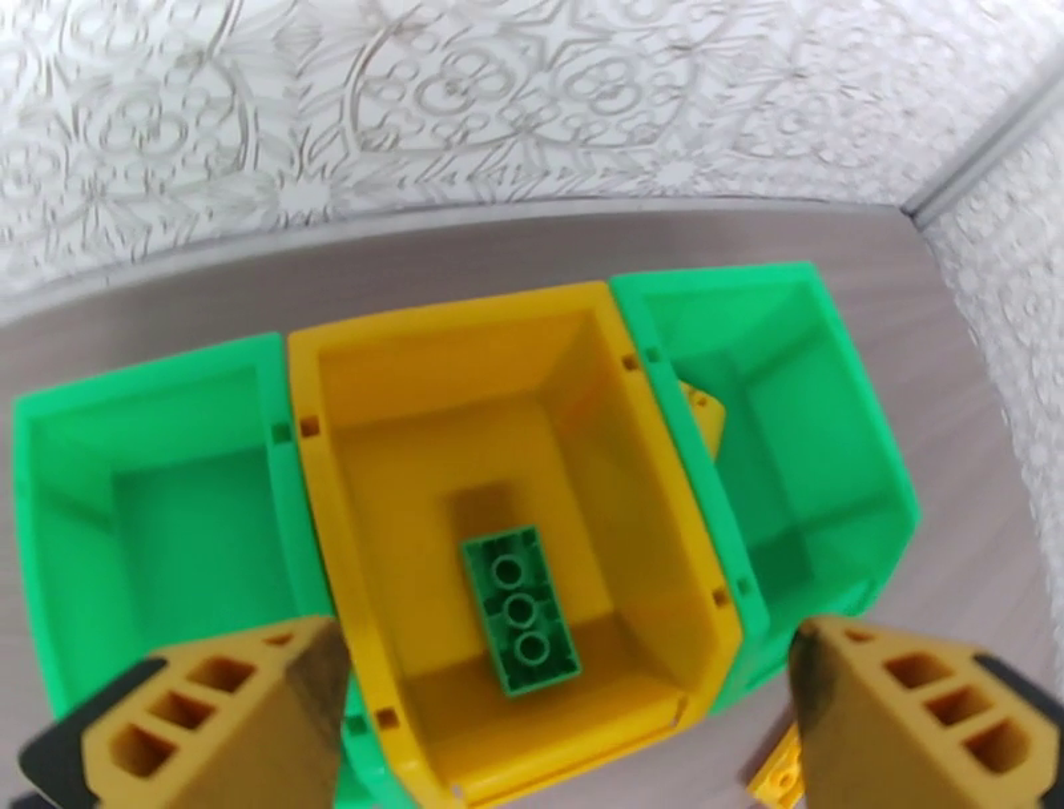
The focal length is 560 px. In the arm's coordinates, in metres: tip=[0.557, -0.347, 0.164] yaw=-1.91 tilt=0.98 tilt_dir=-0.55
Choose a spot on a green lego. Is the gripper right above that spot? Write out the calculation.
Green lego: at (523, 608)
Going straight down, the gripper lands at: (456, 646)
Error right in the image ≈ 0.023 m
Error up in the image ≈ 0.017 m
Image right, in the arm's axes = (cos(yaw), sin(yaw)) = (cos(-1.91), sin(-1.91)) = (-0.333, -0.943)
Image up, in the arm's axes = (-sin(yaw), cos(yaw)) = (0.943, -0.333)
Move = error right * image right + error up * image up = 0.023 * (-0.333, -0.943) + 0.017 * (0.943, -0.333) = (0.008, -0.027) m
New position = tip + move = (0.557, -0.347) + (0.008, -0.027) = (0.565, -0.374) m
Length of the move = sqrt(0.008^2 + (-0.027)^2) = 0.028 m
Lined up (within 0.02 m)? 0.028 >= 0.02, so no
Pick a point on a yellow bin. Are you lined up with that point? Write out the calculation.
Yellow bin: at (399, 439)
Going straight down, the gripper lands at: (456, 646)
Error right in the image ≈ -0.031 m
Error up in the image ≈ 0.088 m
Image right, in the arm's axes = (cos(yaw), sin(yaw)) = (cos(-1.91), sin(-1.91)) = (-0.333, -0.943)
Image up, in the arm's axes = (-sin(yaw), cos(yaw)) = (0.943, -0.333)
Move = error right * image right + error up * image up = -0.031 * (-0.333, -0.943) + 0.088 * (0.943, -0.333) = (0.093, 0.000) m
New position = tip + move = (0.557, -0.347) + (0.093, 0.000) = (0.650, -0.347) m
Length of the move = sqrt(0.093^2 + 0.000^2) = 0.093 m
Lined up (within 0.02 m)? 0.093 >= 0.02, so no
